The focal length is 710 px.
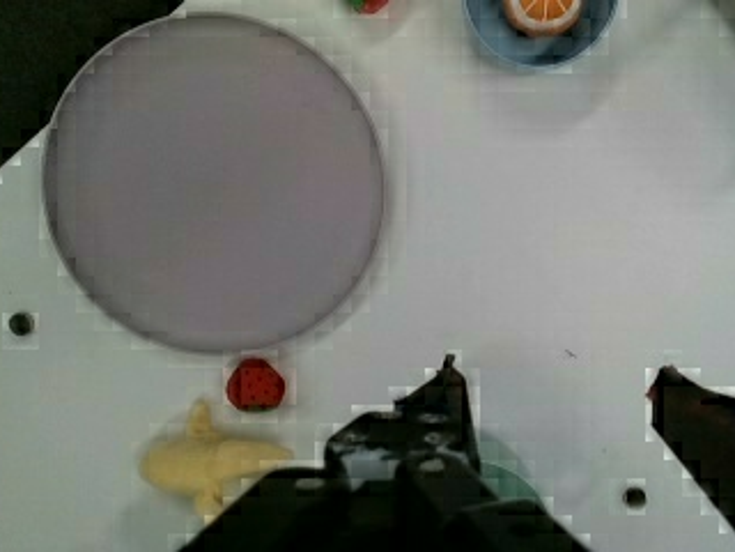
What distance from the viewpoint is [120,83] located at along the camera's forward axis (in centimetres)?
52.1

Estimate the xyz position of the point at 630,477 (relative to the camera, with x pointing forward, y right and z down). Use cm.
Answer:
(51.6, 19.6, 15.0)

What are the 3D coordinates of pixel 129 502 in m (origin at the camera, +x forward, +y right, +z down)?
(0.558, -0.179, 0.172)

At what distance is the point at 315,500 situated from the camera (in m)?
0.101

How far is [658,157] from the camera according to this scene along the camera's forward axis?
1.706ft

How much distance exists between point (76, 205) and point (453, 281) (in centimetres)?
28.4

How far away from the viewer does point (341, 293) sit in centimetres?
54.5

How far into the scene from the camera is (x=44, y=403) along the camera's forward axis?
0.568m

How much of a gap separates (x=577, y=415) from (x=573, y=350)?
48mm

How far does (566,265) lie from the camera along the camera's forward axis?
0.527m

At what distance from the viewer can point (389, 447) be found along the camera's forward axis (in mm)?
122

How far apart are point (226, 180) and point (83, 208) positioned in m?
0.105

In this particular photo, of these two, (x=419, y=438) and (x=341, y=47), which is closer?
(x=419, y=438)

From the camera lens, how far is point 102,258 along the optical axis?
1.800 feet

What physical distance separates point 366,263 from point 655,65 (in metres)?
0.266

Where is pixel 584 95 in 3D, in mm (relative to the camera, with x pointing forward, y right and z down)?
(527, 165, -137)

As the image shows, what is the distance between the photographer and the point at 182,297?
0.552 m

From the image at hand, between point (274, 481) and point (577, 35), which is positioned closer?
point (274, 481)

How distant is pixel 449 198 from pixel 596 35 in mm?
160

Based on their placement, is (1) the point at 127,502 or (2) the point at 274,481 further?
(1) the point at 127,502

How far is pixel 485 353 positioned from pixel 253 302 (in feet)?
0.594
